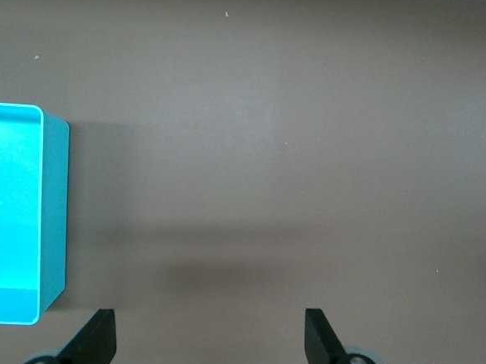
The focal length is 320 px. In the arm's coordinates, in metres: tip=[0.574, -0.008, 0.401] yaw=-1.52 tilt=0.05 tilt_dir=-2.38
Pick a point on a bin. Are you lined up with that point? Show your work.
Bin: pixel (55, 214)
Where the gripper would land: (218, 199)
Gap right in the image ≈ -0.257 m
Gap up in the image ≈ -0.008 m
Image right, in the arm's axes = (cos(yaw), sin(yaw)) = (cos(-1.52), sin(-1.52)) = (0.051, -0.999)
Image up, in the arm's axes = (-sin(yaw), cos(yaw)) = (0.999, 0.051)
Move = gap right × image right + gap up × image up = -0.257 × (0.051, -0.999) + (-0.008) × (0.999, 0.051) = (-0.021, 0.256) m
Goal = tip + move = (0.574, -0.008) + (-0.021, 0.256) = (0.553, 0.248) m
Distance to move = √((-0.021)² + 0.256²) = 0.257 m
Lined up (within 0.02 m)? 0.257 ≥ 0.02, so no
